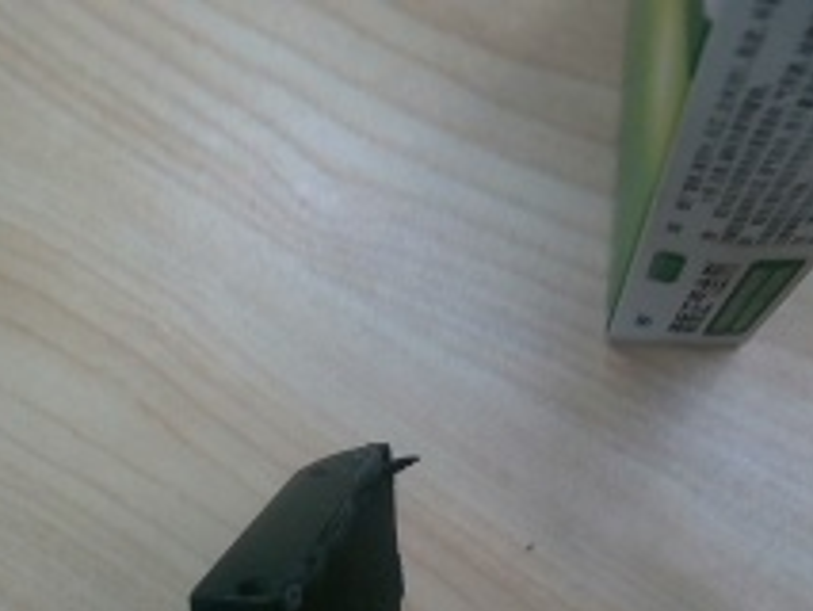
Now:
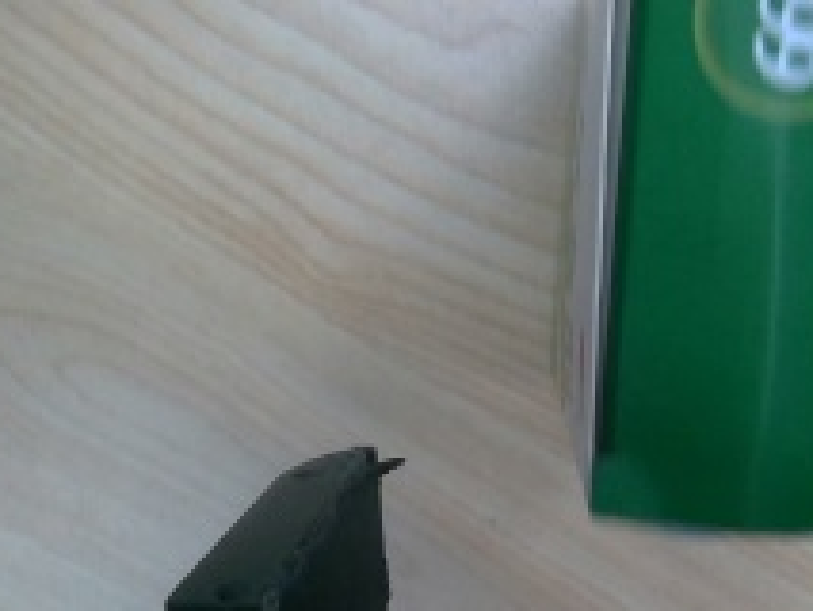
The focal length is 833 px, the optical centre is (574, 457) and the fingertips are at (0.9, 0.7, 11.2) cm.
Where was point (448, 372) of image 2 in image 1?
[475, 340]
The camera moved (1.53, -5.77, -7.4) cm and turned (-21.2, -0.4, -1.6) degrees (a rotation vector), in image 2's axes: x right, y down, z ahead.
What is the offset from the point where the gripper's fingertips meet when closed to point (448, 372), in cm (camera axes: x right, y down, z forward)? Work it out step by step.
In image 1: (475, 340)
Lens distortion: small
Corrected for the turn = (475, 340) rotated by (21.2, 0.4, 1.6) degrees = (476, -11)
Parallax in y = -11 - 372 = -383 px
Pixels from centre = -11 - 457 = -468 px
Depth = (focal length * move down - pixels from centre * move ahead) / parallax = (833 * (-5.77) - (-468) * (-7.4)) / (-383) = (-4806.41 - 3463.2) / (-383) = -8269.61 / (-383) = 21.6 cm
Right of the camera = (x - centre x) * depth / focal length = (448 - 574) * 21.6 / 833 = -3.3 cm
Down from the camera = (y - centre y) * depth / focal length = (372 - 457) * 21.6 / 833 = -2.2 cm
From the fingertips = (right, down, depth) - fingertips = (-3.3, -2.2, 21.6) - (0.9, 0.7, 11.2) = (-4.2, -2.9, 10.4) cm
Between the fingers? no
